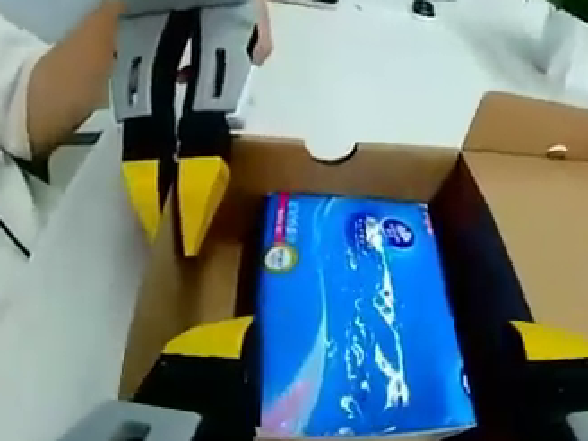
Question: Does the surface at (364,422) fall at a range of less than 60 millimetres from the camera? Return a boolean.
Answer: false

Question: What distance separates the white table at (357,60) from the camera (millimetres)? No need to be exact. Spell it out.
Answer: four hundred seventy-seven millimetres

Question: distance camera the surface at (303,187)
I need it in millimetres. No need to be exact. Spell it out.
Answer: two hundred eleven millimetres

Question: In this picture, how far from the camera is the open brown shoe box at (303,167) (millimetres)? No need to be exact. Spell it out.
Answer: two hundred three millimetres

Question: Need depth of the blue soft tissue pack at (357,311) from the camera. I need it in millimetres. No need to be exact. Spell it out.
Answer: one hundred sixty-nine millimetres

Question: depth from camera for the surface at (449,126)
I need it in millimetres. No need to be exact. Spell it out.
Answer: three hundred eighty-four millimetres

